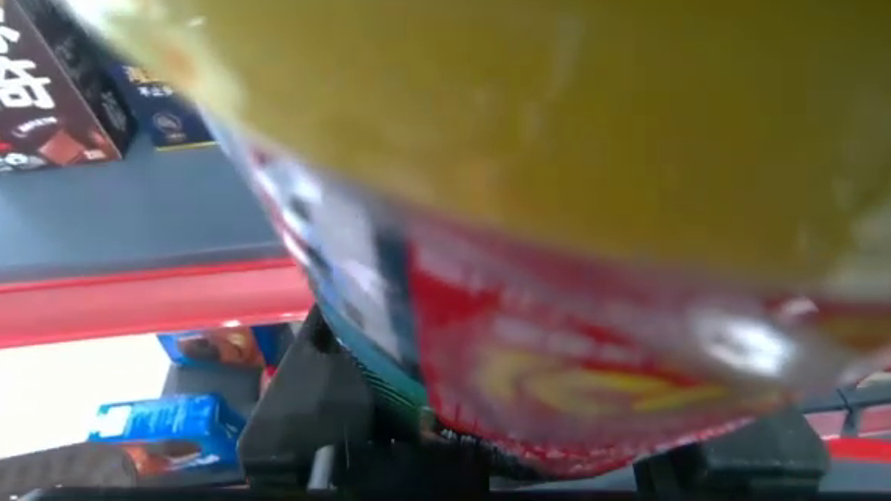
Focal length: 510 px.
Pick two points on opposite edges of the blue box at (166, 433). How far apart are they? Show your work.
True size: about 7.7 cm
Edge pixels: (163, 399), (171, 471)
Size in the image = sqrt((171 - 163)^2 + (471 - 399)^2) = 72 px
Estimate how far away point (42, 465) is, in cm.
25.3
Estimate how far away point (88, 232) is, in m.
0.291
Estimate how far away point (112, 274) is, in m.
0.272
